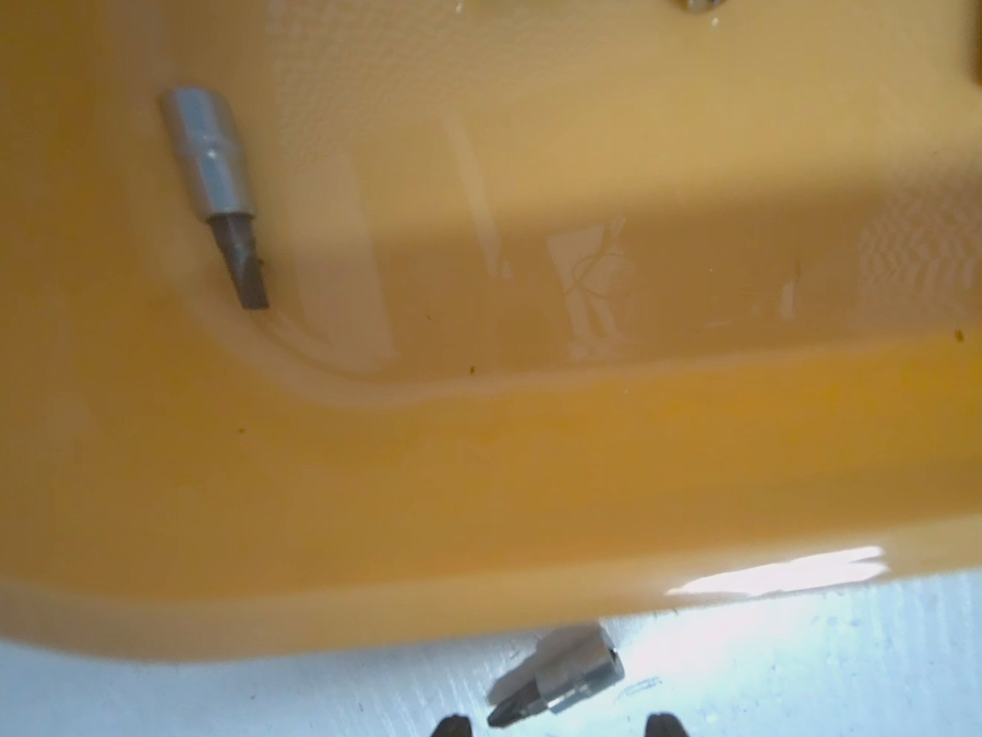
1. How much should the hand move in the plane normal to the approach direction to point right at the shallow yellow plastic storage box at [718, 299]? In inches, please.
1.7 in to the right; 2.5 in up
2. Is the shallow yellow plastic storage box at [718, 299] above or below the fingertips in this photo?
Above
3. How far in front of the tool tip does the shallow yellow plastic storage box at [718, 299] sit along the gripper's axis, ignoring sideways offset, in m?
About 0.043 m
